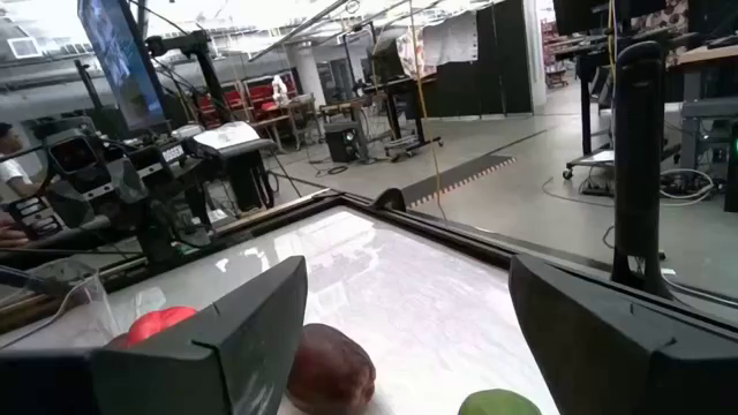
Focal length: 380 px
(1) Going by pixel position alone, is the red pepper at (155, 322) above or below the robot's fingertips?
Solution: below
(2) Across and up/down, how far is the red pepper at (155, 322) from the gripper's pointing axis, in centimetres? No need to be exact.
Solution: left 22 centimetres, then down 17 centimetres
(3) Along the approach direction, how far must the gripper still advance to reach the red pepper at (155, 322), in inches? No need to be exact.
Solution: 8 inches
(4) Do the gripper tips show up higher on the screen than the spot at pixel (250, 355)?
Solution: yes
